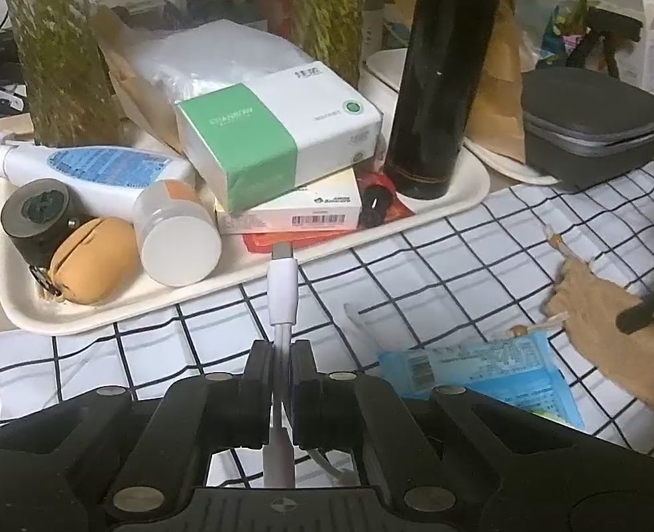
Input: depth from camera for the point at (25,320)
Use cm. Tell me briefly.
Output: From where the picture was taken, the point at (25,320) is about 28.9 centimeters away.
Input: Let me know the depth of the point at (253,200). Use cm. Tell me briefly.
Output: The point at (253,200) is at a depth of 35.1 centimeters.
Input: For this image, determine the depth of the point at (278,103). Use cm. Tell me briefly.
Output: The point at (278,103) is at a depth of 35.6 centimeters.
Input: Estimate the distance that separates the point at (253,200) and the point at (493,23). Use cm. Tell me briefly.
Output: From the point at (253,200) to the point at (493,23) it is 23.5 centimeters.
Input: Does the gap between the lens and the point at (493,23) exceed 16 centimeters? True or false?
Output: True
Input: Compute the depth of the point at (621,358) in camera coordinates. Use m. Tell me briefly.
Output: Relative to the camera, the point at (621,358) sits at a depth of 0.330 meters.
